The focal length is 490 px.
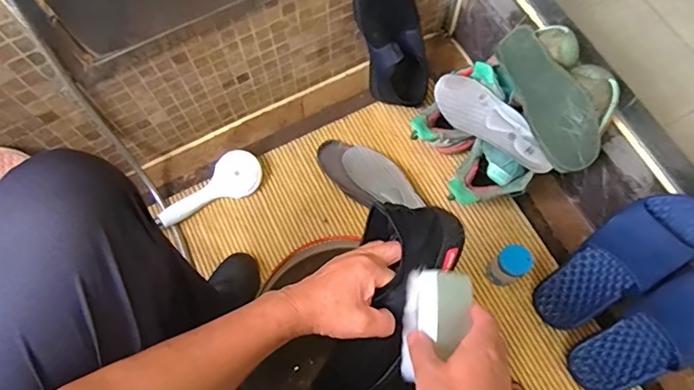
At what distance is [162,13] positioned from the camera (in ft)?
2.280

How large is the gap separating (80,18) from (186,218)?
388 millimetres

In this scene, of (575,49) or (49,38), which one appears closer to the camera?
(49,38)

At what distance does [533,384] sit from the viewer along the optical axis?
78.4 centimetres

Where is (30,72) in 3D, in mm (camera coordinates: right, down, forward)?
(-443, -170, 667)

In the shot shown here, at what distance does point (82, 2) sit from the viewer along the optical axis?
62.0 cm

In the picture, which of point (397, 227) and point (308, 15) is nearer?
point (397, 227)

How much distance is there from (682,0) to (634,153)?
53.8 cm

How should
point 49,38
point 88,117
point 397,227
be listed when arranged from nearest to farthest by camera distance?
point 397,227, point 49,38, point 88,117

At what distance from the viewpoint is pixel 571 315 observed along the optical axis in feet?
2.624

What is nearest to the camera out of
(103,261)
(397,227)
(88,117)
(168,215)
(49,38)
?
(103,261)

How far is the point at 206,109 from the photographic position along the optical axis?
927 mm

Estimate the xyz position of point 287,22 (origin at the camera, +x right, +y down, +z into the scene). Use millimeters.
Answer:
(-103, -292, 843)

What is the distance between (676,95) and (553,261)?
0.439 metres

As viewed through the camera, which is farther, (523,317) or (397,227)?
(523,317)

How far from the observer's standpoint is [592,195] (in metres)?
0.859

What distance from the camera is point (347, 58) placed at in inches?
39.55

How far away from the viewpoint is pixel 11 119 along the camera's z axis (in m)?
0.723

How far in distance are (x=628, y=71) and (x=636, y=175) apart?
356 millimetres

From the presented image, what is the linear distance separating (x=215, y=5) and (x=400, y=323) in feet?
1.742

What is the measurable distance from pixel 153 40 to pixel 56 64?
137 millimetres

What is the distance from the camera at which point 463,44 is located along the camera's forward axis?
41.71 inches

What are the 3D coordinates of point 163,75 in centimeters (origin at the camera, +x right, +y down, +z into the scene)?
(-30.3, -19.6, 80.0)
